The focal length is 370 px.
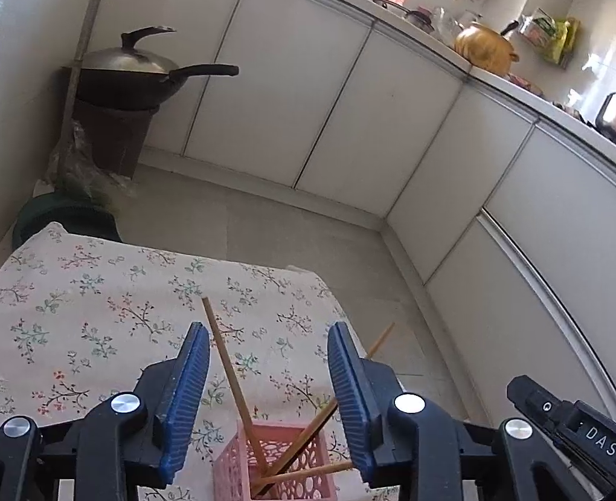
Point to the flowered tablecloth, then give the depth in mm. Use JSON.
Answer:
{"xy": [80, 319], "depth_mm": 361}

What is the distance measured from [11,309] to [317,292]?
44.5 cm

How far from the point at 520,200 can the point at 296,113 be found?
0.723 metres

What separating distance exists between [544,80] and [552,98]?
109mm

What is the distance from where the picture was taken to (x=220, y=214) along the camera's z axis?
1.142 meters

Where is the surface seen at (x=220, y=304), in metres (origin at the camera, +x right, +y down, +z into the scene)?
(-0.116, 0.073, 0.483)

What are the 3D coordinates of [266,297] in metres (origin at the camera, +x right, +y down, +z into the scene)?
(-0.060, 0.068, 0.531)

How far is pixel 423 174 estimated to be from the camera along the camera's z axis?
4.259 feet

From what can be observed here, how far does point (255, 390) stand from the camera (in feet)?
1.320

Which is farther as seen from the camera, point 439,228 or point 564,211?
point 439,228

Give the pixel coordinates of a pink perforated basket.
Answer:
[276, 476]

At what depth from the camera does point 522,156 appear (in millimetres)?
891

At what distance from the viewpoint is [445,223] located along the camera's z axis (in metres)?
1.143

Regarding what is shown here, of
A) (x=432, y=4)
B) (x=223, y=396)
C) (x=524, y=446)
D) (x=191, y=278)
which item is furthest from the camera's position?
(x=432, y=4)

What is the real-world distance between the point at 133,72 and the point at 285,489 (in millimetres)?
789

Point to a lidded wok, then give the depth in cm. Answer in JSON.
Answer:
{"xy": [134, 74], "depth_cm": 66.9}

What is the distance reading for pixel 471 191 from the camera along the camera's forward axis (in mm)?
1060

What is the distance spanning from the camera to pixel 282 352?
468 mm

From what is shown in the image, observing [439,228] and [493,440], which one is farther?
[439,228]

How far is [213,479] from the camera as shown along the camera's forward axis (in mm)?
305
